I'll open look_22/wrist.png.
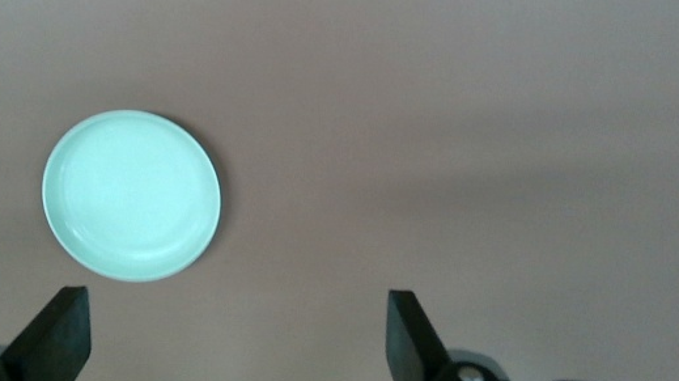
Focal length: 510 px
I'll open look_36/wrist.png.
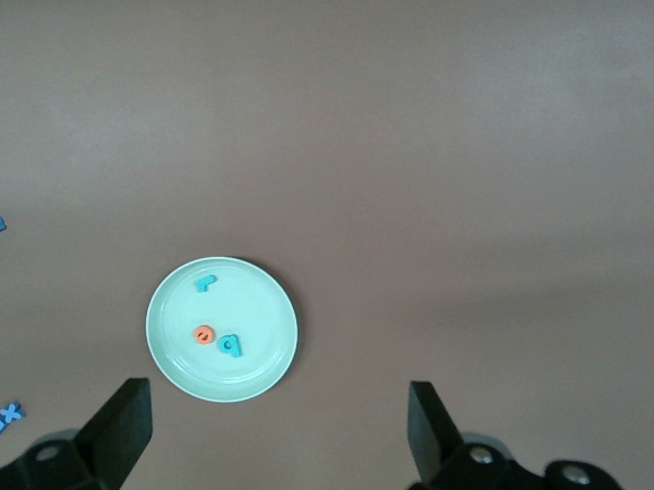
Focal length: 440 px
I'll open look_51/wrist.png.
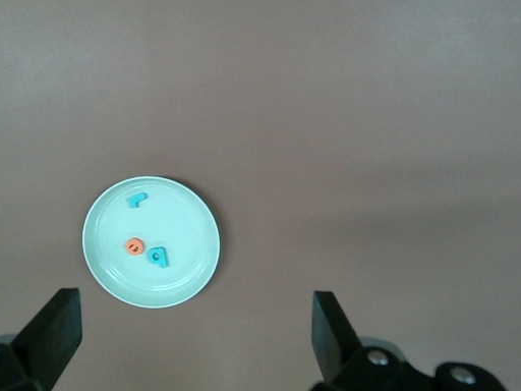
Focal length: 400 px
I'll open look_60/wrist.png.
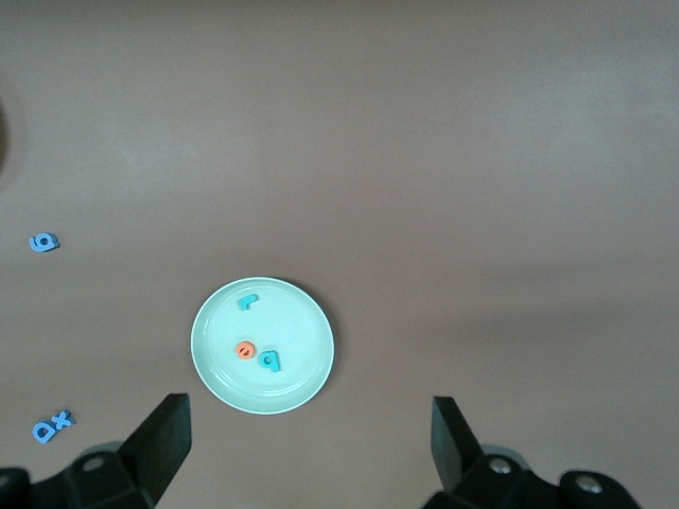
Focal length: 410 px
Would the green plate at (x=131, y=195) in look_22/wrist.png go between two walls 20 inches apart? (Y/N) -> Y
